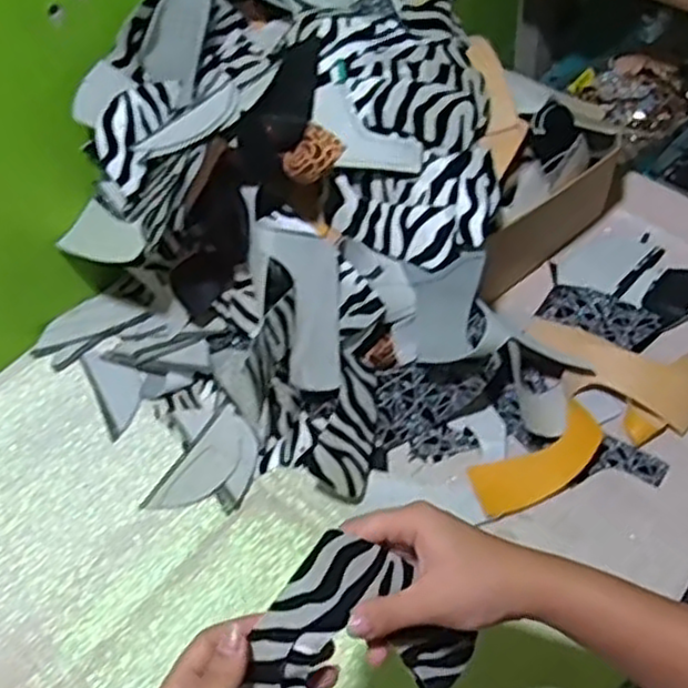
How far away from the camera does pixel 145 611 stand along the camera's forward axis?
630 millimetres

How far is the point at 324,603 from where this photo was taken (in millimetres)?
411

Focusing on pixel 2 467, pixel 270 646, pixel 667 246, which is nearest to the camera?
pixel 270 646

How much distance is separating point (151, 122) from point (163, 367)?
0.217 m

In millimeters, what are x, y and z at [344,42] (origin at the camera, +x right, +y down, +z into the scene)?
(2, -249, 667)

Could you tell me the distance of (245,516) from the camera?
0.671 meters

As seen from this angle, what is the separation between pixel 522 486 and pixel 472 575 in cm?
24.9

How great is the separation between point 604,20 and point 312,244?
886 millimetres

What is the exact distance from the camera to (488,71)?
0.687 meters

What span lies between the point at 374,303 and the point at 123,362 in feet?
0.839

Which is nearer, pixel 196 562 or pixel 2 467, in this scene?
pixel 196 562

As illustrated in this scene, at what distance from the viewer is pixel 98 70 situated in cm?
68.3

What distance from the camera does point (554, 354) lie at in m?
0.700

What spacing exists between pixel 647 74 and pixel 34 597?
37.59 inches

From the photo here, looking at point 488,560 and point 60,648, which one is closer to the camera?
point 488,560

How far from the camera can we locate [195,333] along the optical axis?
0.759 m

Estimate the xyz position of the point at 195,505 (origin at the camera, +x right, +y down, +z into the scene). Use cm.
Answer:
(-12.4, 13.7, 67.6)

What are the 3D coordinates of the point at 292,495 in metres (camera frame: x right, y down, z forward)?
(-0.043, 0.131, 0.679)

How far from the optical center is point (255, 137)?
2.042ft

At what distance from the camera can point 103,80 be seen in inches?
26.97

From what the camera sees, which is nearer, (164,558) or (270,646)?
(270,646)

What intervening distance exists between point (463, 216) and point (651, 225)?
0.903 ft

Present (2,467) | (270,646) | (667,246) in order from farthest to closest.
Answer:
(667,246) > (2,467) > (270,646)
